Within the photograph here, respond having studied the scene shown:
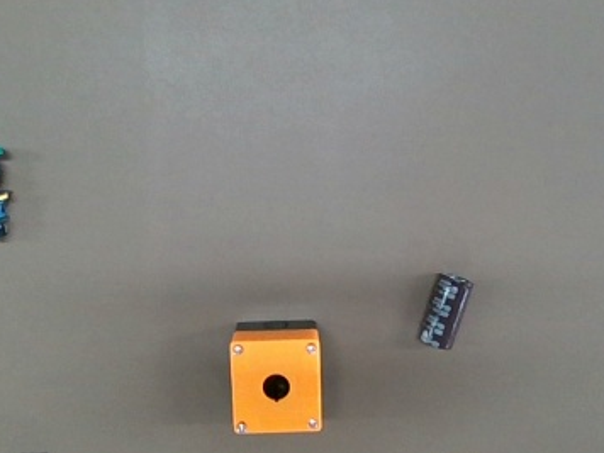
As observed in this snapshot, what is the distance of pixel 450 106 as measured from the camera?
562mm

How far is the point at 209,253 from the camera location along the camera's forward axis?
0.575m

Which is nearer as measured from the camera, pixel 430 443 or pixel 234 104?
pixel 234 104

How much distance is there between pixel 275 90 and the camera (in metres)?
0.558

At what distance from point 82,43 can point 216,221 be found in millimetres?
187

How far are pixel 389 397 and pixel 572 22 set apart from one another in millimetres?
361

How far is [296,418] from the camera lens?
1.745ft

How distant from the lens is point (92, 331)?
58.3 centimetres

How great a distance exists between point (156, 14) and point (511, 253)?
367mm

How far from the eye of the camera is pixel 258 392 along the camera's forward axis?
0.529 metres

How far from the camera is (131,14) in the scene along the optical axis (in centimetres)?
54.9

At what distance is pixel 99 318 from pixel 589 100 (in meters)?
0.467

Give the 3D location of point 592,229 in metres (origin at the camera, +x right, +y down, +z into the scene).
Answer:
(0.255, 0.003, 0.577)

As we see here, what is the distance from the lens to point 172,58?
1.817ft

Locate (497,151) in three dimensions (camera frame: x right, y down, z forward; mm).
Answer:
(168, -64, 567)

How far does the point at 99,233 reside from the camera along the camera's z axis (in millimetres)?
572

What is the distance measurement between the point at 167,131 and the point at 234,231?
10.3cm

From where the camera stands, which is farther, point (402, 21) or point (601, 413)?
point (601, 413)

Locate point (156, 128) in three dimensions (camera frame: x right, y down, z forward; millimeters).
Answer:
(-124, -84, 561)

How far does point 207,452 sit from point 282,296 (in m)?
0.162

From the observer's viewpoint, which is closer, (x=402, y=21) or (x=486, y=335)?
(x=402, y=21)
